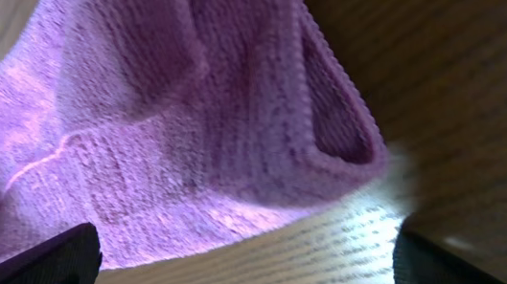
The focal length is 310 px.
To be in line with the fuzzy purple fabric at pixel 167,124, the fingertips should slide 1.2 inches to the left.
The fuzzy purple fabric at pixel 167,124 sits 4.6 inches from the camera.
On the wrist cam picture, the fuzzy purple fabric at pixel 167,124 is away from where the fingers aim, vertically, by 1.1 inches up.
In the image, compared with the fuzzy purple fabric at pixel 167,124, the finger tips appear lower.
